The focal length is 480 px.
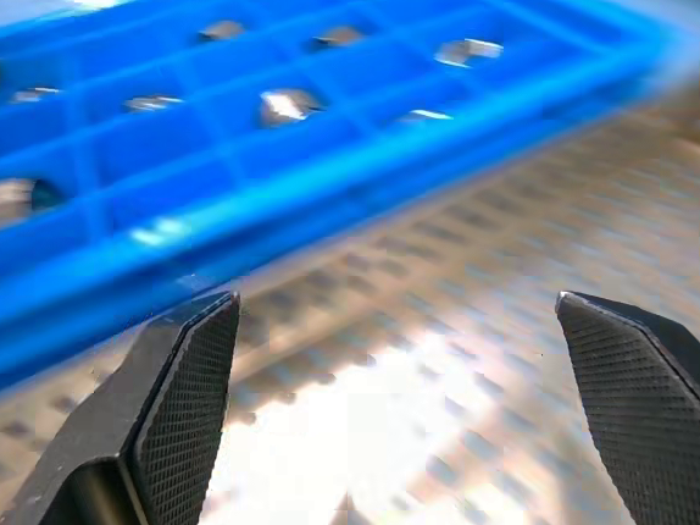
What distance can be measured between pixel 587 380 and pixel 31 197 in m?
0.203

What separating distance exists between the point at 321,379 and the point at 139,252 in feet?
0.240

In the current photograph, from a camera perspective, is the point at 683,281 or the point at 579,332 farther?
the point at 683,281

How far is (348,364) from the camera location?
17.0 cm

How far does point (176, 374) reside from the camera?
0.069 meters

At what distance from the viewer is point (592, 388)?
0.092 meters

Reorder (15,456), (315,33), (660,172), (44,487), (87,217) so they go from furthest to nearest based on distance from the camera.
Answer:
1. (315,33)
2. (660,172)
3. (87,217)
4. (15,456)
5. (44,487)

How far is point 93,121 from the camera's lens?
0.236 meters

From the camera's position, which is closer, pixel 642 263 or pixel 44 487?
pixel 44 487

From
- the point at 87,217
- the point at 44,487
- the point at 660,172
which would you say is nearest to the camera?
the point at 44,487

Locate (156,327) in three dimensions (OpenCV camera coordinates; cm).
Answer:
(-3.2, 1.1, 7.9)

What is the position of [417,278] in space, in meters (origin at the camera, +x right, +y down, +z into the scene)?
(0.026, 0.006, 0.187)

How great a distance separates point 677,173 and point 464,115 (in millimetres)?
106

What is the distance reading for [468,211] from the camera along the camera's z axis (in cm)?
20.3

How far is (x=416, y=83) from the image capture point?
0.213m

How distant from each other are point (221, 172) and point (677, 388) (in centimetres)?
15.8

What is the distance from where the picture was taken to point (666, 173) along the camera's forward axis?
0.210 meters

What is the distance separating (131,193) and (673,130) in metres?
0.238

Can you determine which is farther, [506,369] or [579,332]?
[506,369]

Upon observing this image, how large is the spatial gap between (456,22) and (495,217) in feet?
0.388

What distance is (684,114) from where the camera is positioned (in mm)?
221

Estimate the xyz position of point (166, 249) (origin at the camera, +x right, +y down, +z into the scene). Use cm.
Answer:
(-5.5, -0.4, 14.4)

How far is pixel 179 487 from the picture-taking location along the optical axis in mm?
69
